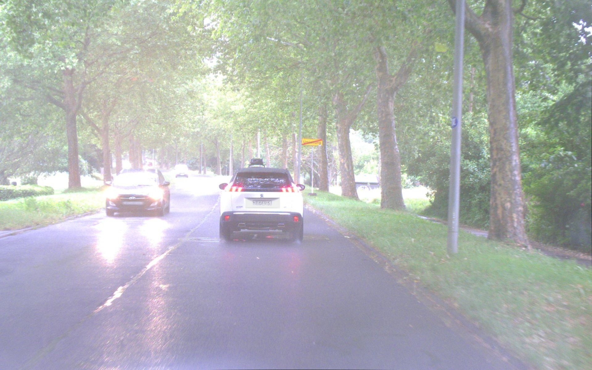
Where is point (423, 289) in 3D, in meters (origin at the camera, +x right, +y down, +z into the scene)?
(1.67, 1.39, 13.61)

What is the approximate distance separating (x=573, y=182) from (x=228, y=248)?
15.3 m

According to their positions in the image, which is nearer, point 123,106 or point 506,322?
point 506,322

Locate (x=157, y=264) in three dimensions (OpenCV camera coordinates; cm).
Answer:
(-208, 126, 1609)

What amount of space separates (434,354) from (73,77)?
52.6 meters

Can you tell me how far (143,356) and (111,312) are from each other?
2518mm

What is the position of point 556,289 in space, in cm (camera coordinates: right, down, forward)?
(306, 126, 1233)

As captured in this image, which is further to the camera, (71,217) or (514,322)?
(71,217)

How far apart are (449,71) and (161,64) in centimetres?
2717

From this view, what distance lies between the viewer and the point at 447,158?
49.1m

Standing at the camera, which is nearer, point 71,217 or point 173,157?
point 173,157

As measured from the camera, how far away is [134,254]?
18.0m

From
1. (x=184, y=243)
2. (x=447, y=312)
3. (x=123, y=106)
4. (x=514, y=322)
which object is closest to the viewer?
(x=514, y=322)

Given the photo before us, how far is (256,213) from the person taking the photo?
21173mm

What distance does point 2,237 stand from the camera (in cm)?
2184

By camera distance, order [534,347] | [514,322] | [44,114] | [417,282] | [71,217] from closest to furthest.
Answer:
[534,347], [514,322], [417,282], [71,217], [44,114]

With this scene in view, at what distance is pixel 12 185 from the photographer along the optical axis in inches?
2838

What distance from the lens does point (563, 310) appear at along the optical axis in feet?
35.2

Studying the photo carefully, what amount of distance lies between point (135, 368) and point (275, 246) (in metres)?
12.6

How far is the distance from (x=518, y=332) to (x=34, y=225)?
1813 centimetres

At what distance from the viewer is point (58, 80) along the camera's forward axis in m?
59.4

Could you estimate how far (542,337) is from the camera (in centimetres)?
898

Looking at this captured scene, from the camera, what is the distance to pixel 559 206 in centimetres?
3603
